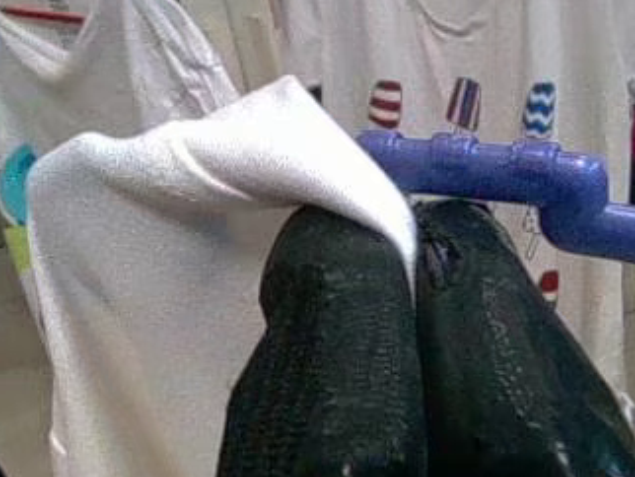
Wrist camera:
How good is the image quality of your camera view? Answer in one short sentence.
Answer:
The image is grainy and somewhat soft, with little fine detail.
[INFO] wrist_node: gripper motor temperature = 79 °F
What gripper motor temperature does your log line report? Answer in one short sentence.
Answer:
The log reports a gripper motor temperature of 79 °F.
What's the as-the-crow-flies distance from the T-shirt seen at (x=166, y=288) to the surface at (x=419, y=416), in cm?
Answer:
6.4 cm
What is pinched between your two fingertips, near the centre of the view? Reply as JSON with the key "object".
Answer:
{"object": "white fabric"}
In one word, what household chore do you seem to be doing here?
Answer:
Laundry
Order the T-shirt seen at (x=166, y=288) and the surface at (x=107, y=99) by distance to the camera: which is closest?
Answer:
the T-shirt seen at (x=166, y=288)
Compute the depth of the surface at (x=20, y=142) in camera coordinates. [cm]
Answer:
70.7 cm
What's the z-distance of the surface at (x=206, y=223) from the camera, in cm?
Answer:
11.0 cm
